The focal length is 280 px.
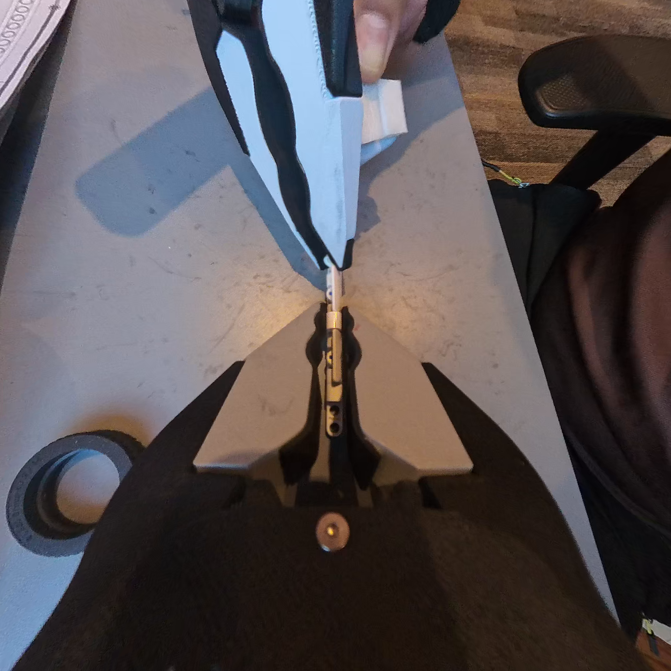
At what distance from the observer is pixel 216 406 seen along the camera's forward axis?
3.10 inches

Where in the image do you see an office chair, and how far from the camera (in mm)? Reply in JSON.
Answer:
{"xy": [595, 83], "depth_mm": 237}

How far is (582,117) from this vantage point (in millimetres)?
236

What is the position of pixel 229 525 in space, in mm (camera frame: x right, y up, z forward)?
(-19, -34, 51)

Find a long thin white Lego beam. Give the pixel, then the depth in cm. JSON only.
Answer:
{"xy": [334, 366], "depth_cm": 13.1}

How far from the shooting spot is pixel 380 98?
119 millimetres

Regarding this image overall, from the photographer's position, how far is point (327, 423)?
5.27 inches

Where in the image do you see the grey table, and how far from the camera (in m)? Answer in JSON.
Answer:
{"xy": [109, 290], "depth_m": 0.138}

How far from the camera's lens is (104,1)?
17.7cm

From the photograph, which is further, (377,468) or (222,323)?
(222,323)

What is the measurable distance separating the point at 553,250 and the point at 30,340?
0.407 meters

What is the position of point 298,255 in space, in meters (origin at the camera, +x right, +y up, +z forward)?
(-0.021, 0.045, 0.160)

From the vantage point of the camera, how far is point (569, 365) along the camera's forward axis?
0.245 meters

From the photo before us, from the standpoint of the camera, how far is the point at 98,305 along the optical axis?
0.446ft

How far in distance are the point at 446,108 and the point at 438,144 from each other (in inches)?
1.40

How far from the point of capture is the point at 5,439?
0.117 metres

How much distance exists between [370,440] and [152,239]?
15.2 centimetres

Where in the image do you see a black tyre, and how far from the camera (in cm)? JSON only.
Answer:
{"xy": [69, 486], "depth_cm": 11.7}

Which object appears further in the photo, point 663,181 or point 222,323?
point 663,181

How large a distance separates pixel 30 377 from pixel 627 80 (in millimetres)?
468

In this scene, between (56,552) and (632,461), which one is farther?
(632,461)
